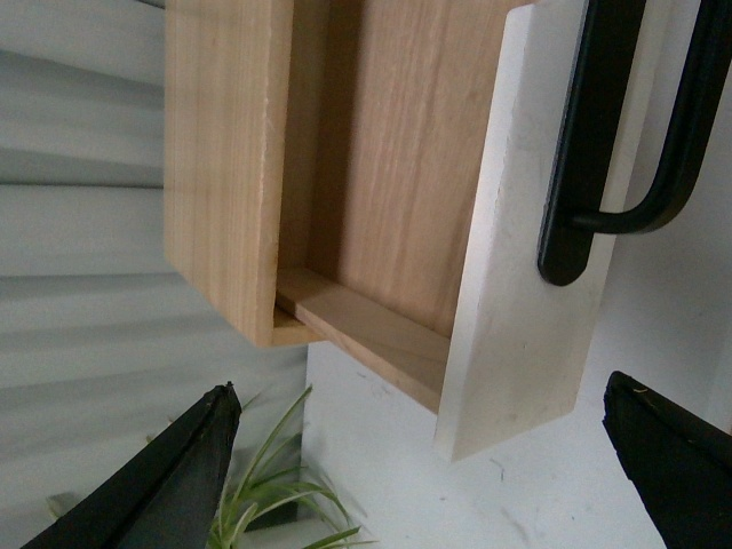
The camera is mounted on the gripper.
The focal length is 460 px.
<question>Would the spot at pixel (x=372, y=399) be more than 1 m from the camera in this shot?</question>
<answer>No.</answer>
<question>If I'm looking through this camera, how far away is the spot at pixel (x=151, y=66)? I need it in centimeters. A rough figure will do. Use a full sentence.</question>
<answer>The camera sees the spot at pixel (x=151, y=66) at a depth of 45 cm.</answer>
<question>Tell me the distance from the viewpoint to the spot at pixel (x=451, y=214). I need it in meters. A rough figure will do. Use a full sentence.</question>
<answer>The spot at pixel (x=451, y=214) appears at a camera distance of 0.24 m.</answer>
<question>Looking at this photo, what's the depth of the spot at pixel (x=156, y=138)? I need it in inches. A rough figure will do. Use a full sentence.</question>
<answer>From the viewpoint of this photo, the spot at pixel (x=156, y=138) is 19 in away.</answer>
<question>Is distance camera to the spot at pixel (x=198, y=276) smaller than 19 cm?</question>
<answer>No.</answer>
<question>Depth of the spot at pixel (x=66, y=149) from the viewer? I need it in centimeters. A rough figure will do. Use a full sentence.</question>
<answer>The spot at pixel (x=66, y=149) is at a depth of 43 cm.</answer>
